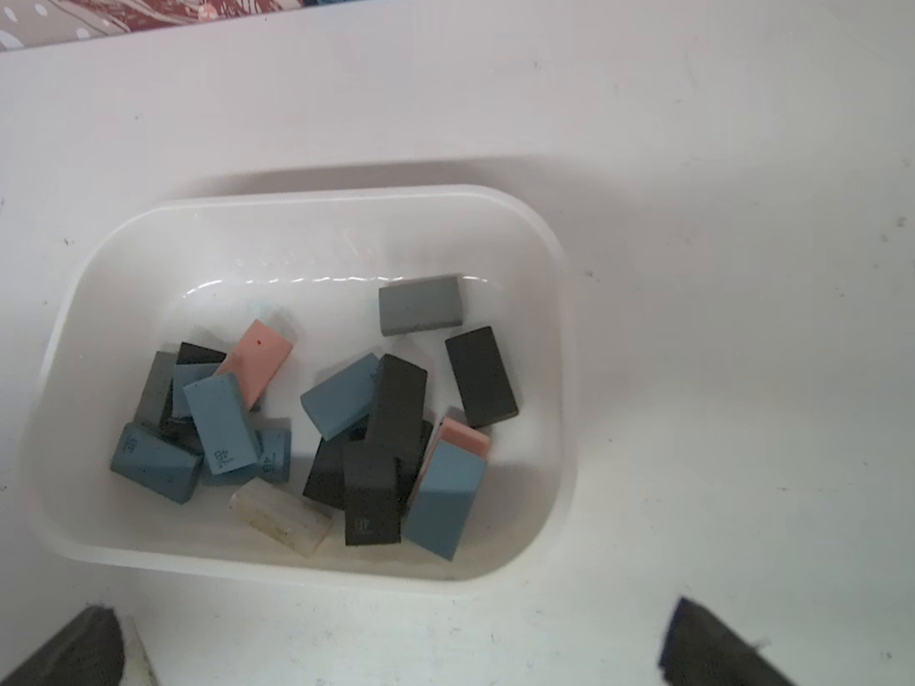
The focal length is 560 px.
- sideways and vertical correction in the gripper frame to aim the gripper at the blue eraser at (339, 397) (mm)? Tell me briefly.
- You'd move 26 mm to the left and 74 mm down.
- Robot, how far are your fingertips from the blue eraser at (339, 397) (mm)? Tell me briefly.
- About 192 mm straight-line.
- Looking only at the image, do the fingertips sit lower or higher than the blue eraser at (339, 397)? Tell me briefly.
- In the image, the fingertips appear lower than the blue eraser at (339, 397).
